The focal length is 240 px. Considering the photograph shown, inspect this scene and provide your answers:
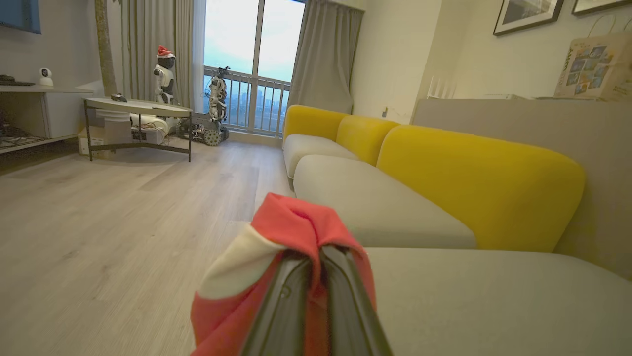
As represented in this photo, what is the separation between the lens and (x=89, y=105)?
5.819 feet

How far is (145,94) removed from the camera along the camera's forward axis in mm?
3088

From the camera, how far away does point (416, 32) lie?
2160 mm

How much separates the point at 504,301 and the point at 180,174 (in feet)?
6.803

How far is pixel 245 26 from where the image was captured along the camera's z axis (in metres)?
3.531

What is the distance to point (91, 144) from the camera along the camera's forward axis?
1.892 m

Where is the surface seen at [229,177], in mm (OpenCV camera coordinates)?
(-719, -16, 2076)

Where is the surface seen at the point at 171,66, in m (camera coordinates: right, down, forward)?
(-1.699, -1.333, 2.887)

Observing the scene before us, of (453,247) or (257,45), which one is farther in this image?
(257,45)

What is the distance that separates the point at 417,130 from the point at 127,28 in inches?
136.34

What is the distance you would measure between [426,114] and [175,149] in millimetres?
2203

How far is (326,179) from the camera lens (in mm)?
1180

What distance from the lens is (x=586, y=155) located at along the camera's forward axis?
32.57 inches

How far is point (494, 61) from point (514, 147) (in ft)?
3.803

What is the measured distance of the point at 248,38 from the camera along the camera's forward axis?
3.580 m

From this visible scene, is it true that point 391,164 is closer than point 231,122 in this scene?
Yes

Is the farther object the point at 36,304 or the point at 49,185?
the point at 49,185

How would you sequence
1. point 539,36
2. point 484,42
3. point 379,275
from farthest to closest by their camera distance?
point 484,42
point 539,36
point 379,275

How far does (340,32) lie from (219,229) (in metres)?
3.315

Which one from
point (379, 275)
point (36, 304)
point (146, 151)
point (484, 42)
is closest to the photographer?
point (379, 275)

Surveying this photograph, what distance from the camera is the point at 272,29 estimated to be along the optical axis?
3.596 m

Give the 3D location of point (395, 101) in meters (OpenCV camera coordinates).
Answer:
(0.761, -0.741, 2.343)

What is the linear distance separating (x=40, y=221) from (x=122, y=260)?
53.2 cm
